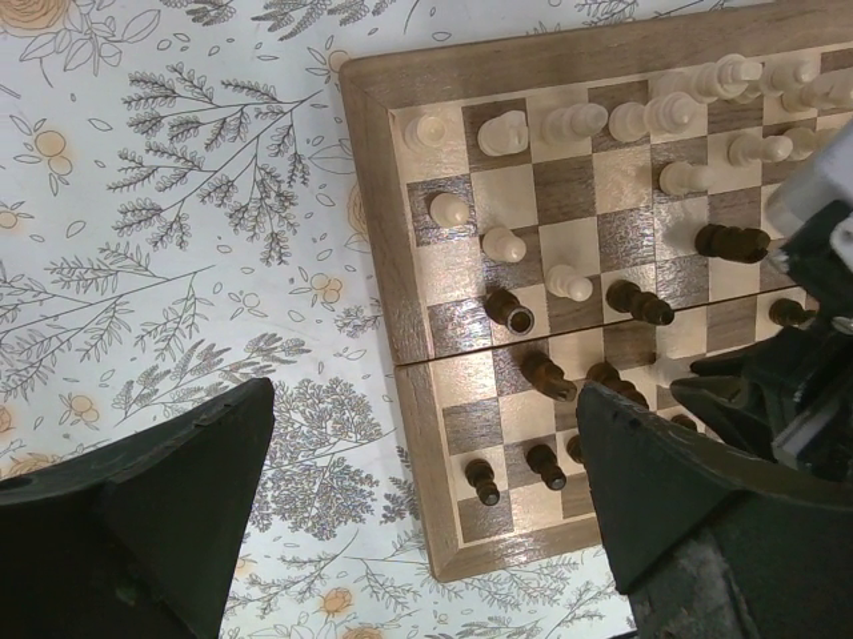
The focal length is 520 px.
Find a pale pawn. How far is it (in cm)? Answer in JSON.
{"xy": [501, 245], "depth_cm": 23.9}
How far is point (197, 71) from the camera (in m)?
0.239
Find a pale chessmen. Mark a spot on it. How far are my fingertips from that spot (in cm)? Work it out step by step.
Where the fingertips would meet: at (421, 391), depth ≈ 14.9 cm
Pale chessmen: at (504, 136), depth ≈ 22.1 cm
Forward = object depth - fingertip depth = 22.1 - 14.9 = 7.2 cm
Right of the fingertips ≈ 3.4 cm
Down from the fingertips ≈ -9.9 cm
Distance = sqrt(forward^2 + right^2 + down^2) = sqrt(7.2^2 + 3.4^2 + (-9.9)^2) = 12.7 cm
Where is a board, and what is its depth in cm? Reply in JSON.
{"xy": [584, 203], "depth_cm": 25.8}
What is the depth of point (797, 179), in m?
0.111
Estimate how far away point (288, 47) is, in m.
0.241
